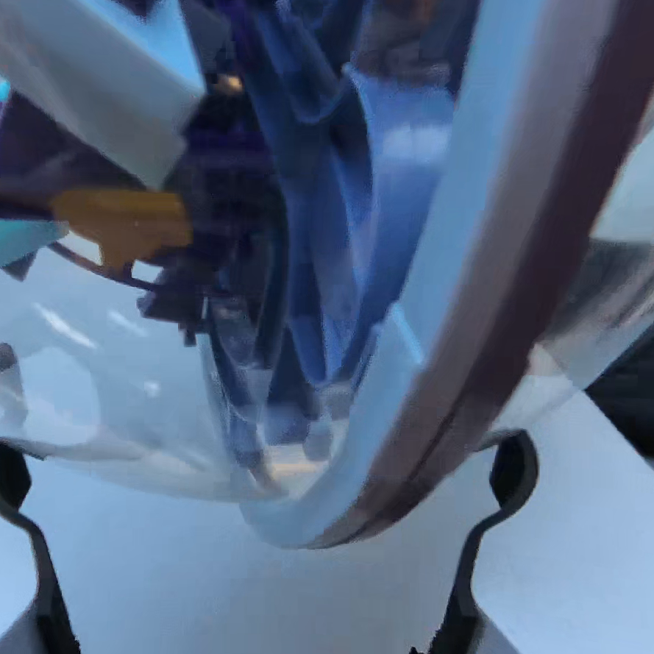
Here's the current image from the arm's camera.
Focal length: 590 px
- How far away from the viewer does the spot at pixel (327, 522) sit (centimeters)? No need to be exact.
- About 7 cm from the camera.
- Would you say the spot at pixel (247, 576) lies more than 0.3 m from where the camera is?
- no
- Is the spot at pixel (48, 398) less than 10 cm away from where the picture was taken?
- yes
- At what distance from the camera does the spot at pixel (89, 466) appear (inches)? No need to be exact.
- The camera is 3 in from the spot at pixel (89, 466).
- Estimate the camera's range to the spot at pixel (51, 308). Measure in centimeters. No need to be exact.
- Approximately 6 cm.
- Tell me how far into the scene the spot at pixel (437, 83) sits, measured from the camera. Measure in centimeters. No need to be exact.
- Roughly 5 cm.
